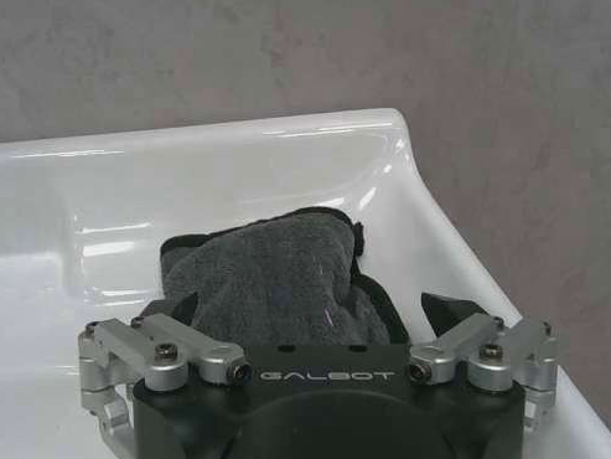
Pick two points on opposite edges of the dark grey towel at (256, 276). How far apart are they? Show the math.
True size ≈ 9.9 cm
Opposite edges: (163, 277), (358, 275)
Apparent size = sqrt((358 - 163)^2 + (277 - 275)^2) = 195 px
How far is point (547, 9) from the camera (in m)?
0.31
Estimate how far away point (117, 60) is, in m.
0.29
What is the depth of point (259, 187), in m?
0.30
